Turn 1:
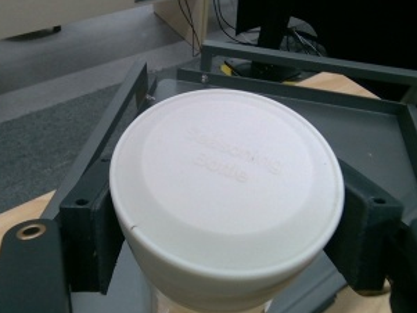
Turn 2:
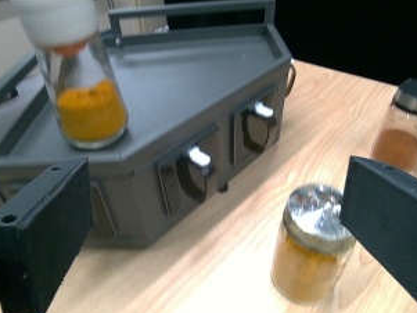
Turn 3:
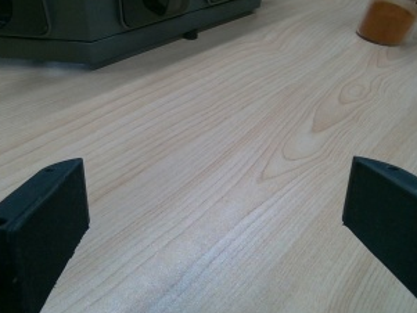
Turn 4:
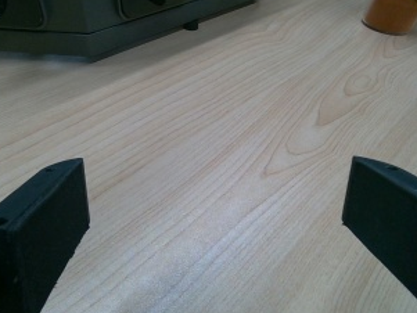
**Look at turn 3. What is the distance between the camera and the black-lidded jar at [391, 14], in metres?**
About 0.336m from the camera.

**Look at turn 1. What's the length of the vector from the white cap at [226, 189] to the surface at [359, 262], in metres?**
It's about 0.037m.

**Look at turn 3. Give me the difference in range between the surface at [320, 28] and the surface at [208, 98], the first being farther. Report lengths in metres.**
Roughly 0.139m.

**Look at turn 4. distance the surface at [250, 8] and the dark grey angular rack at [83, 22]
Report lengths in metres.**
They're about 0.230m apart.

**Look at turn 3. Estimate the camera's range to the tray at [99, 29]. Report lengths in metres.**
Somewhere near 0.235m.

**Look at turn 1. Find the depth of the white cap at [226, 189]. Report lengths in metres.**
The white cap at [226, 189] sits about 0.065m away.

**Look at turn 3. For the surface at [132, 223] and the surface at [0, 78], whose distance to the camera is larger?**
The surface at [0, 78], by depth.

